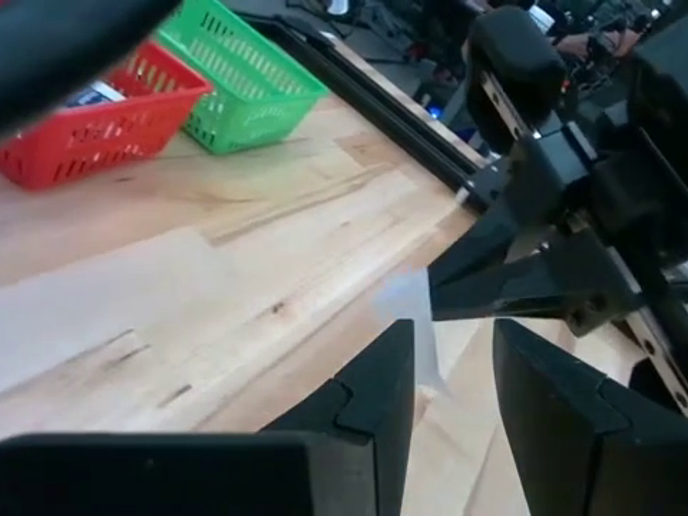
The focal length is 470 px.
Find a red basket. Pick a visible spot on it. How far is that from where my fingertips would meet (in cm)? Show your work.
Where the fingertips would meet: pixel (457, 343), depth ≈ 11.0 cm
Red basket: pixel (91, 136), depth ≈ 22.8 cm
Forward = object depth - fingertip depth = 22.8 - 11.0 = 11.8 cm
Right of the fingertips ≈ -17.0 cm
Down from the fingertips ≈ -8.1 cm
Straight-line distance = sqrt(forward^2 + right^2 + down^2) = sqrt(11.8^2 + (-17.0)^2 + (-8.1)^2) = 22.2 cm
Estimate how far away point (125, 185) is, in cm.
26.9
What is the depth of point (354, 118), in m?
0.541
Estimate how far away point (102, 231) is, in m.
0.237
